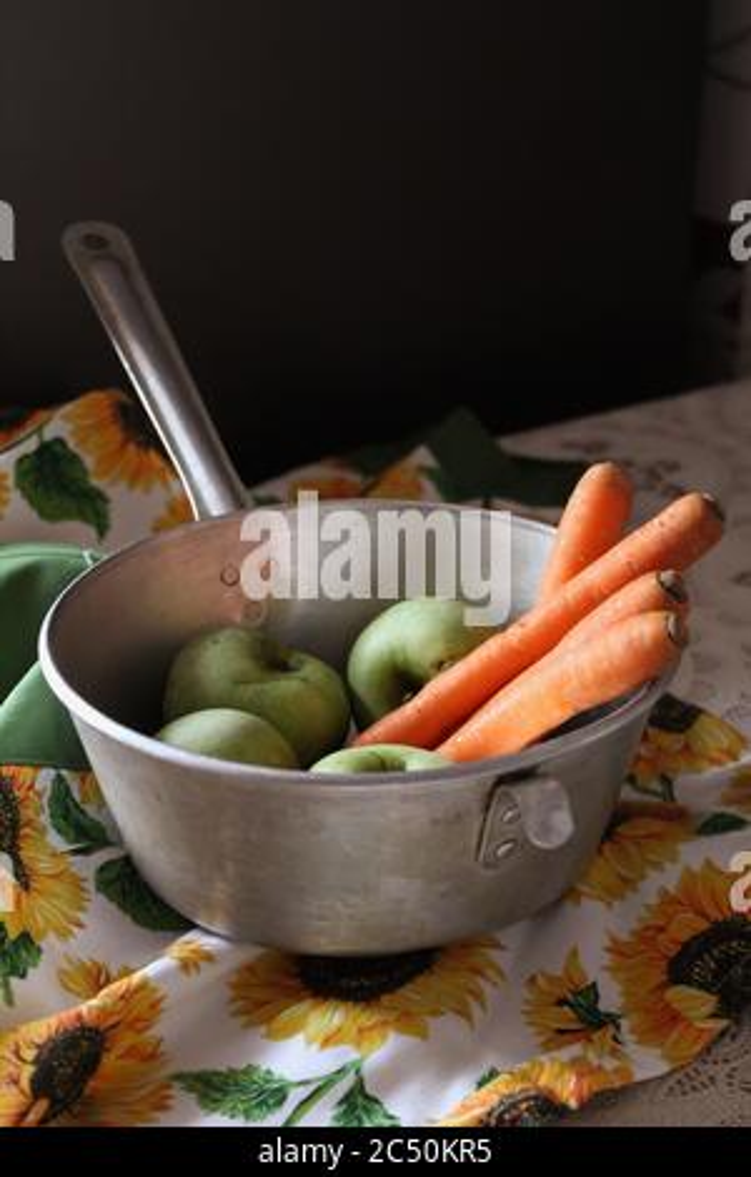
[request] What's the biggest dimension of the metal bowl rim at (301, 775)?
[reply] 212 millimeters
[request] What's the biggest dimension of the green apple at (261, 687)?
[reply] 72 millimeters
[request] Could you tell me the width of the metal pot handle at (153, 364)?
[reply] 23 millimeters
